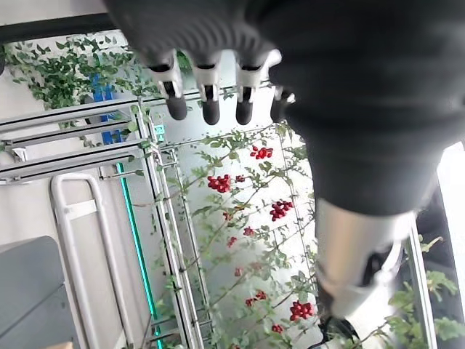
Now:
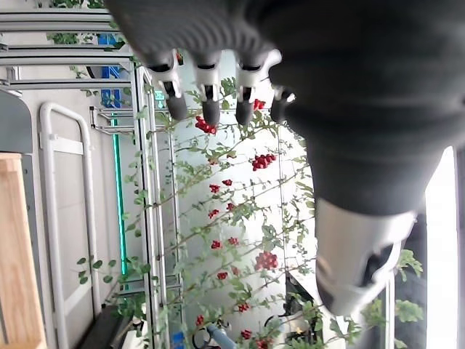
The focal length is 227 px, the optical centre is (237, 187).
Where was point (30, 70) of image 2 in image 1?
[36, 148]
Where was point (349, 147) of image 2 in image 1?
on the gripper
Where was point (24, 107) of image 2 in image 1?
[51, 240]
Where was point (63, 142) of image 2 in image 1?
[77, 208]
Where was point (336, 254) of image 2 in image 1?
on the gripper
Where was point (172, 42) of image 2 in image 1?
on the gripper
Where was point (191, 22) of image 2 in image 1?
on the gripper
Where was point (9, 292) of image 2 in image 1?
out of view
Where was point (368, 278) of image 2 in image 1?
on the gripper
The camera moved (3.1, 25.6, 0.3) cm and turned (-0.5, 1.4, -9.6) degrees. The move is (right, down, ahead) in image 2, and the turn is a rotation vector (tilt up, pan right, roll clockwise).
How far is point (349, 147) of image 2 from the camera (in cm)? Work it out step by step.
Match in image 1: it moves with the camera, so can't triangulate
Depth ≈ 6.1 cm
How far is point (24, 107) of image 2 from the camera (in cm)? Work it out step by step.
Match in image 1: (51, 240)
Lens distortion: small
With the camera's turn undone = (51, 240) rotated by (0.5, -1.4, 9.6) degrees = (36, 206)
Shift in y = 206 - 107 = 99 px
Pixels from centre = 206 - 187 = 19 px
Depth = (focal length × move down - pixels from centre × move ahead) / shift = (227 × 25.6 - 19 × 0.3) / 99 = (5811.2 - 5.7) / 99 = 5805.5 / 99 = 58.6 cm
